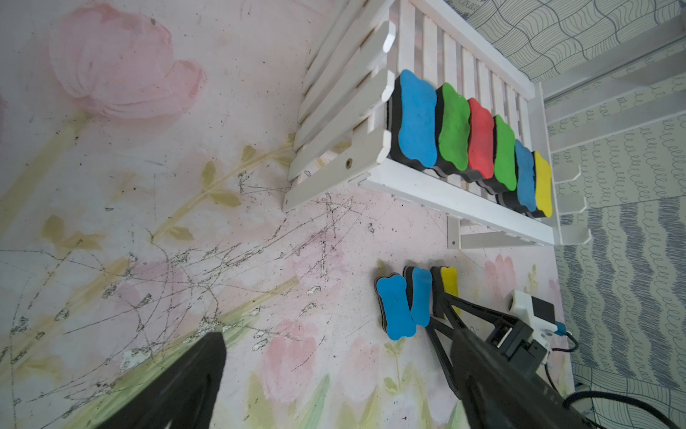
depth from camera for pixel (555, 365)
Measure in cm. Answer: Looks like 51.0 cm.
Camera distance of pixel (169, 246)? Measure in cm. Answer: It's 21.6 cm away.
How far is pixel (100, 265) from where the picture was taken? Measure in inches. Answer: I'd estimate 7.5 in.
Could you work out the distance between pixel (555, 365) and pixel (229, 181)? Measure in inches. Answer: Around 28.2 in, point to point.
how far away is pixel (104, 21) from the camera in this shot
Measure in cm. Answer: It's about 21.9 cm away.
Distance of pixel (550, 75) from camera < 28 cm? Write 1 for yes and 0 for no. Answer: 0
